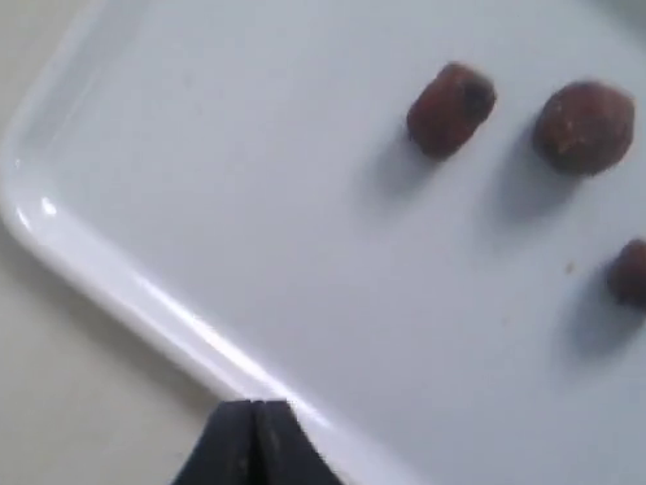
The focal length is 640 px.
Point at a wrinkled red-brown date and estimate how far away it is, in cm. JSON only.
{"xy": [457, 103], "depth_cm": 19.8}
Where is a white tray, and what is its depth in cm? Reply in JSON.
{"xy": [209, 165], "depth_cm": 22.7}
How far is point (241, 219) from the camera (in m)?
0.227
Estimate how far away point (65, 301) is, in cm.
23.5
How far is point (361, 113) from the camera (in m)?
0.223
